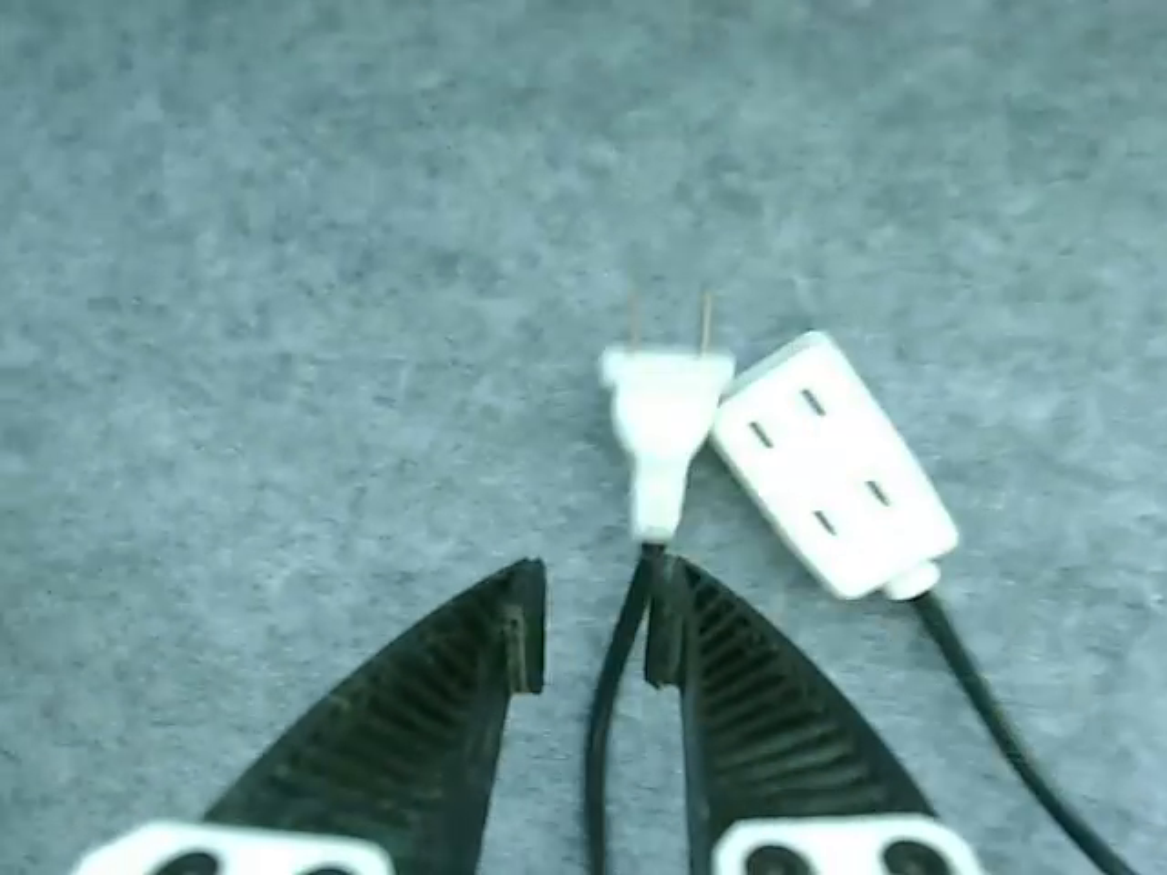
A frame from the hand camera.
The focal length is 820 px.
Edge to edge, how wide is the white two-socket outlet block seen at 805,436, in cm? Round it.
3 centimetres.
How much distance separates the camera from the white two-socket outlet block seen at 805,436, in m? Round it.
0.17 metres.
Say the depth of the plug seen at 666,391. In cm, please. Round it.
17 centimetres.
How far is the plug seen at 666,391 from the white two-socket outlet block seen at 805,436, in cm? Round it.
3 centimetres.
